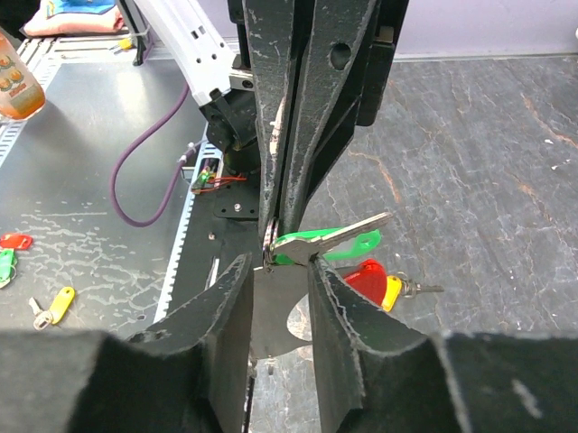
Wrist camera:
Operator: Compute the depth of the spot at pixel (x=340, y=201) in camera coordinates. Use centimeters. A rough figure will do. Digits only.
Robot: 54
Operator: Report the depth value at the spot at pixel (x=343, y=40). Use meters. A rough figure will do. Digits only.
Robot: 0.14
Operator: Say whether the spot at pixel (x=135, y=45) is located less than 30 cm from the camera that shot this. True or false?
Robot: false
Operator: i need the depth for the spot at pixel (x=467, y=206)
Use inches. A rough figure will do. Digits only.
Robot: 20
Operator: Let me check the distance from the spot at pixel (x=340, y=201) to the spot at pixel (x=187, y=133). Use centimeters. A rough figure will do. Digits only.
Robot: 28
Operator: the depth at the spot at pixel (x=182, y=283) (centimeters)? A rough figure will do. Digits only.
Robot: 49
